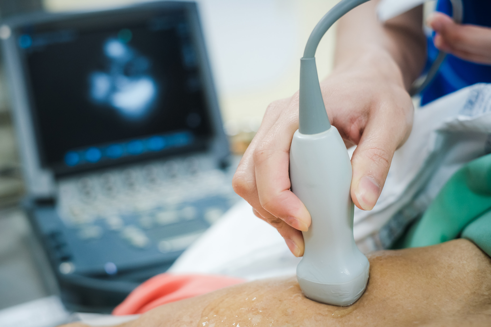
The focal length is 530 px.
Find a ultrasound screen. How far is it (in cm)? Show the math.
Position in the image: (114, 87)
Opposite edges: (30, 91), (201, 84)
Size in pixels = sqrt((201 - 30)**2 + (91 - 84)**2) = 171 px
Actual size ~ 23.0 cm
Depth = focal length * actual size / size in pixels = 530 * 23.0 / 171 = 71.3 cm
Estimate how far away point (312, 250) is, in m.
0.294
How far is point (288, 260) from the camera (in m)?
0.424
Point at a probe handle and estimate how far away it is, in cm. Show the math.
Position in the image: (329, 218)
Opposite edges: (316, 135), (338, 304)
Size in pixels = sqrt((338 - 316)**2 + (304 - 135)**2) = 170 px
Actual size ~ 9.1 cm
Depth = focal length * actual size / size in pixels = 530 * 9.1 / 170 = 28.4 cm
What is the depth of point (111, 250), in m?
0.567
